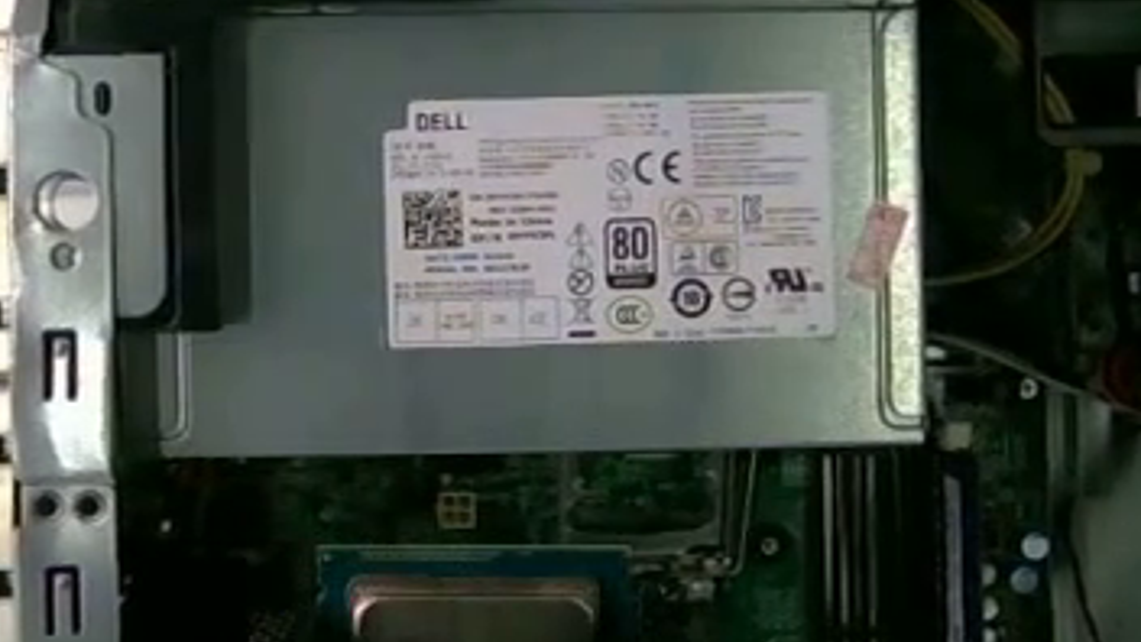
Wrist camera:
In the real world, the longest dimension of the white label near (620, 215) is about 7.6 cm.
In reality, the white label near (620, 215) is 4.2 cm wide.
